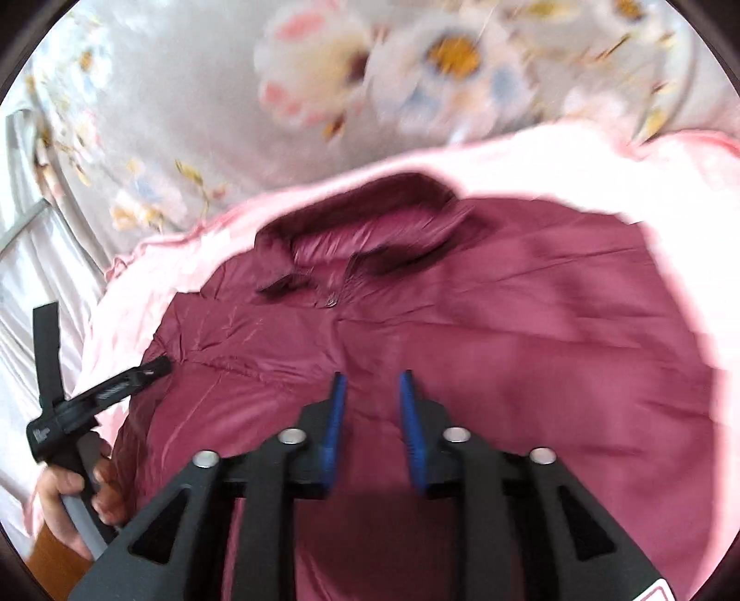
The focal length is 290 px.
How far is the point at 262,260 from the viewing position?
0.298 meters

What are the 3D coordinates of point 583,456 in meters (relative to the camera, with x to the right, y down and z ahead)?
(0.078, 0.054, 0.074)

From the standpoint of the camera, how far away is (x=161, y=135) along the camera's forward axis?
0.326 metres

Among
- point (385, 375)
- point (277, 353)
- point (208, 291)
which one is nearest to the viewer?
point (385, 375)

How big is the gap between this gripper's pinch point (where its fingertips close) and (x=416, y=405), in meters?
0.036

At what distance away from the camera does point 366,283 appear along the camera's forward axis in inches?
9.13

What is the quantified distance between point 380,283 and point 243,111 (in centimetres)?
33.5

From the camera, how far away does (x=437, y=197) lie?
238mm

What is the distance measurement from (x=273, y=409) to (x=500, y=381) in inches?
4.83

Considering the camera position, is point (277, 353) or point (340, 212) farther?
point (340, 212)

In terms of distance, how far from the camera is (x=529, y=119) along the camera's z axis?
290 millimetres

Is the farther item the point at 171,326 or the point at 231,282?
the point at 231,282

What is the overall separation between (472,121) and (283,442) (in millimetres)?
407

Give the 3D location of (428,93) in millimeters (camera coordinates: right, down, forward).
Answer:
(72, -273, 281)

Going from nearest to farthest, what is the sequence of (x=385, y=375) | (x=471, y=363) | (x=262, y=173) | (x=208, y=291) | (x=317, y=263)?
(x=471, y=363) → (x=385, y=375) → (x=317, y=263) → (x=208, y=291) → (x=262, y=173)

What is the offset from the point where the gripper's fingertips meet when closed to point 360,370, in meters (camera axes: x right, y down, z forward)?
(-0.007, -0.003, 0.027)

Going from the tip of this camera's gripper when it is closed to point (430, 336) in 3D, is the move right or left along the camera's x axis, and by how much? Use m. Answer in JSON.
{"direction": "right", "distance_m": 0.029}

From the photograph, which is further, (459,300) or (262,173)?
(262,173)

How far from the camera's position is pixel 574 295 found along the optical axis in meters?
0.123

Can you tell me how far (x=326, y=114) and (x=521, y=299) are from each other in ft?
1.131

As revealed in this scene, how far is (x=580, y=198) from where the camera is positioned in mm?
213

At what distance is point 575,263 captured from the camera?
5.01 inches

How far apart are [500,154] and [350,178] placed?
20.5 cm

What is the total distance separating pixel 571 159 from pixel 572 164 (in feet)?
0.036

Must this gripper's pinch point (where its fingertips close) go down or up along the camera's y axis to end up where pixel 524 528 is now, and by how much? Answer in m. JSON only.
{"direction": "down", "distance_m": 0.019}

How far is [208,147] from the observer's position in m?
0.361

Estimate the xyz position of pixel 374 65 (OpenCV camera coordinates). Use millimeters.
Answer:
(4, -294, 252)
